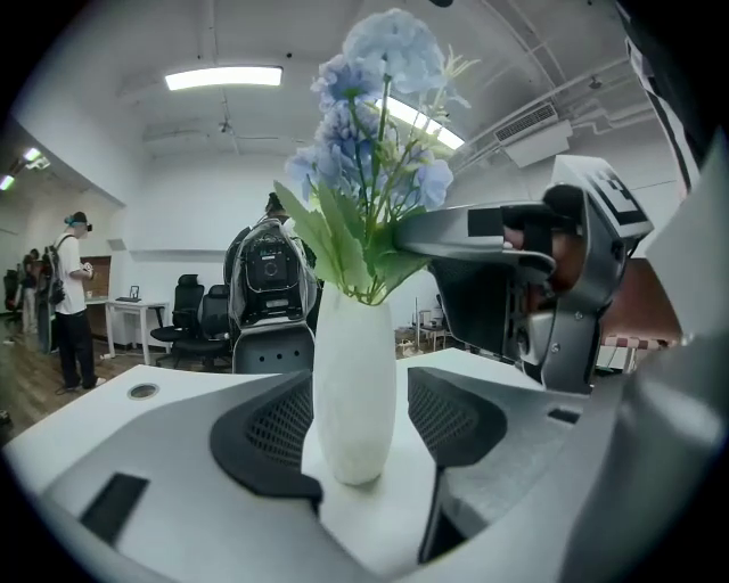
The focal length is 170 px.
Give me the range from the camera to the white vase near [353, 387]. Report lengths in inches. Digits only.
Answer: 4.9
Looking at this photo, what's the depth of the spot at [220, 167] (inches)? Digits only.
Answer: 69.8
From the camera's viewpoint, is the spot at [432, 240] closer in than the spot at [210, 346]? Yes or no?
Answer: Yes
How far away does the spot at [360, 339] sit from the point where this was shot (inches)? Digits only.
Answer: 4.7
